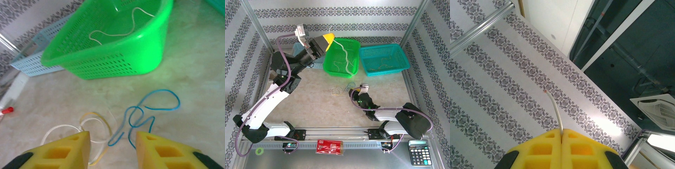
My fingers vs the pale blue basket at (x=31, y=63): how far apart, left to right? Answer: left 25.9 cm
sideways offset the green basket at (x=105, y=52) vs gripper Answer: left 0.9 cm
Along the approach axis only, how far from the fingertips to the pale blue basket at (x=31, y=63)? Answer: 36.1 cm
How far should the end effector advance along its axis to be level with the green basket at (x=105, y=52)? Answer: 10.7 cm
